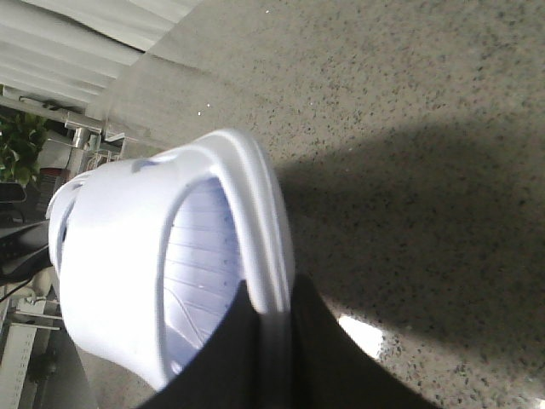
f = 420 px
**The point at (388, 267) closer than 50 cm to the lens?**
Yes

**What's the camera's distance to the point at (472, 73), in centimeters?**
It's roughly 21.5 cm from the lens.

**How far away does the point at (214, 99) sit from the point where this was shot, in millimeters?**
Somewhere near 509 mm.

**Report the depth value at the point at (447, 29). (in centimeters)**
About 23.5 cm.

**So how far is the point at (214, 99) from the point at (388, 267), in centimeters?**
I get 34.8 cm.

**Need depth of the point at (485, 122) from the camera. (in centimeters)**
Around 20.2 cm.

